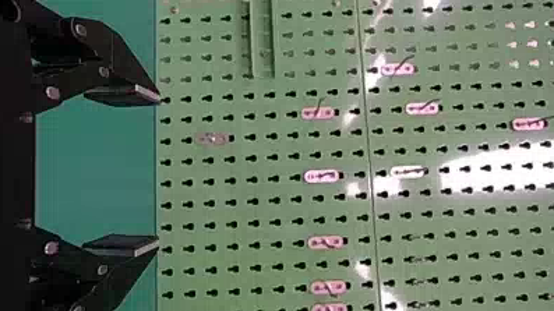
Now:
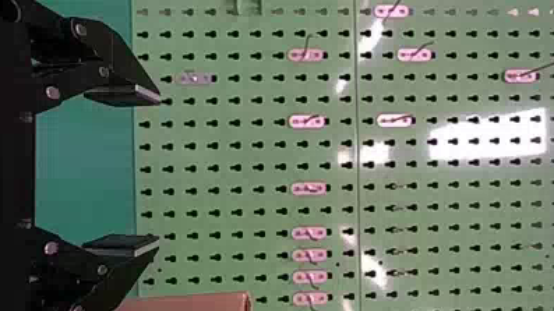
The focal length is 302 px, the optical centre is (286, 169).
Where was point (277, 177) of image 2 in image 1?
[293, 232]
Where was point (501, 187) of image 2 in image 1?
[521, 235]
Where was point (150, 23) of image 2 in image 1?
[172, 90]
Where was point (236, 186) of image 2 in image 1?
[254, 241]
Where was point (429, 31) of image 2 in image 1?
[434, 85]
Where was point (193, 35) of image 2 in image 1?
[211, 99]
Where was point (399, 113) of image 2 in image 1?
[412, 165]
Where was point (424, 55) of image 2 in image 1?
[432, 108]
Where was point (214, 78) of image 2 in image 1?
[231, 138]
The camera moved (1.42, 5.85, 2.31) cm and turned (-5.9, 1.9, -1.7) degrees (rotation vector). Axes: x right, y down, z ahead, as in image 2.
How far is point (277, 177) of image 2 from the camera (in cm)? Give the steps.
Match in image 1: (293, 232)
Lens distortion: small
With the camera's turn undone = (293, 232) rotated by (5.9, -1.9, 1.7) degrees = (282, 200)
Disparity in y = 200 - 177 = 23 px
Pixels from centre = 200 - 169 = 31 px
Depth = (focal length · move down - pixels from centre · move ahead) / disparity = (302 · 5.85 - 31 · 2.31) / 23 = (1766.7 - 71.61) / 23 = 1695.09 / 23 = 73.7 cm
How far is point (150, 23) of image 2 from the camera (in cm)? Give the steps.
Match in image 1: (172, 90)
Lens distortion: small
With the camera's turn undone = (172, 90) rotated by (5.9, -1.9, 1.7) degrees = (159, 51)
Disparity in y = 51 - 23 = 28 px
Pixels from centre = 51 - 169 = -118 px
Depth = (focal length · move down - pixels from centre · move ahead) / disparity = (302 · 5.85 - (-118) · 2.31) / 28 = (1766.7 - (-272.58)) / 28 = 2039.28 / 28 = 72.8 cm
